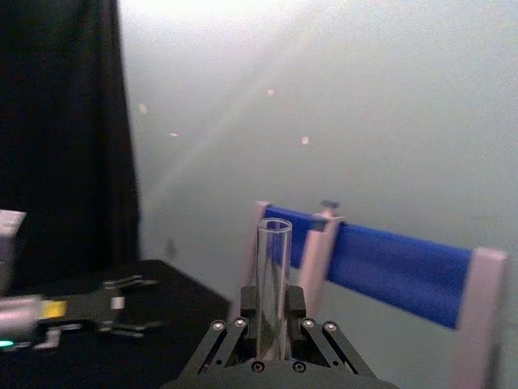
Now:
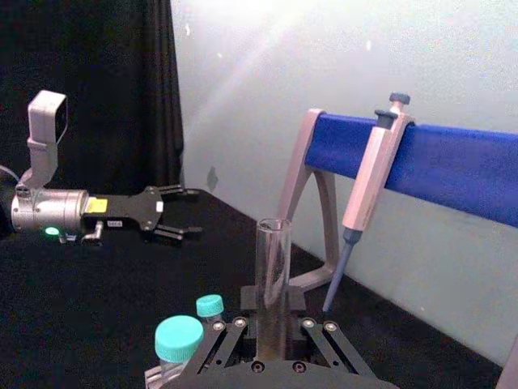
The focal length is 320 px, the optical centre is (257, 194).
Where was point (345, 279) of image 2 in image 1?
hidden
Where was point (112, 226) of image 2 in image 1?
[70, 329]
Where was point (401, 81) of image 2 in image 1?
[335, 173]
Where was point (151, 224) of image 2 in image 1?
[110, 324]
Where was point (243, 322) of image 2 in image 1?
on the gripper
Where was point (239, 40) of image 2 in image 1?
[192, 124]
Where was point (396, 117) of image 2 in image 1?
[329, 221]
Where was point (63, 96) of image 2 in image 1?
[23, 215]
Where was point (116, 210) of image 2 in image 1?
[74, 312]
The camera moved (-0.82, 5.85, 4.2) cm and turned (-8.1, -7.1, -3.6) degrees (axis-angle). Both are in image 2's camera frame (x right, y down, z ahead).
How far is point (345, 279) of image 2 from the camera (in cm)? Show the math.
Match in image 1: hidden, so can't triangulate
Estimated depth: about 52.9 cm
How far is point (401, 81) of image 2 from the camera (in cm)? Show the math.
Match in image 1: (335, 173)
Lens distortion: small
Without the rotation = (335, 173) rotated by (8.1, 7.1, 3.6) degrees = (383, 132)
Disparity in y = 132 - 81 = 51 px
Pixels from centre = 132 - 194 = -62 px
Depth = (focal length * move down - pixels from centre * move ahead) / disparity = (320 * 5.85 - (-62) * 4.2) / 51 = (1872 - (-260.4)) / 51 = 2132.4 / 51 = 41.8 cm
